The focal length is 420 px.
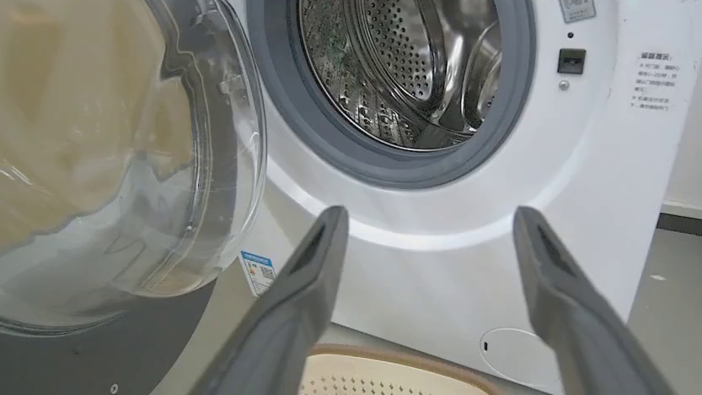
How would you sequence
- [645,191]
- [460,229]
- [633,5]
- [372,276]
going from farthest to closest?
1. [372,276]
2. [460,229]
3. [645,191]
4. [633,5]

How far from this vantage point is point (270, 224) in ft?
2.169

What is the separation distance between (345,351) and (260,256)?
0.270 meters

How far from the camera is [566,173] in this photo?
1.246ft

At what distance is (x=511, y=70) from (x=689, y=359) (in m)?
0.565

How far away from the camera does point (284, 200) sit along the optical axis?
613mm

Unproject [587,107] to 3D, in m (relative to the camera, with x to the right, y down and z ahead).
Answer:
(0.215, -0.083, 0.346)

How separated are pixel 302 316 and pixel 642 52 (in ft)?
1.127

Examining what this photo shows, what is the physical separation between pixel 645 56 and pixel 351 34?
1.963 ft

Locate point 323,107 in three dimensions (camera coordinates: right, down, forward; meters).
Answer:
(-0.036, -0.125, 0.589)

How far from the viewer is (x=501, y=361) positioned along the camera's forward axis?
55.1 cm

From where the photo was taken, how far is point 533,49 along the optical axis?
35.4cm

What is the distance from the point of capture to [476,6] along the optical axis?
0.701 meters

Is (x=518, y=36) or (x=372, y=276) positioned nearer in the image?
(x=518, y=36)

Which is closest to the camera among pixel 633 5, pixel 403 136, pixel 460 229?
pixel 633 5

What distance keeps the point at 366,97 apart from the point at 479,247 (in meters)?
0.422

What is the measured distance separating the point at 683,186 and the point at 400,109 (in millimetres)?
601

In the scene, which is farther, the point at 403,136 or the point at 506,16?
the point at 403,136

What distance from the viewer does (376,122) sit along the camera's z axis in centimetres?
78.1

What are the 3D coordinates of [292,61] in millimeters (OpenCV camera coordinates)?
(-74, -177, 555)

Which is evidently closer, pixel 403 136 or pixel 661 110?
pixel 661 110

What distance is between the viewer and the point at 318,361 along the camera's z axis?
52.7cm

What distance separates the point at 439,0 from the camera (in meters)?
0.729
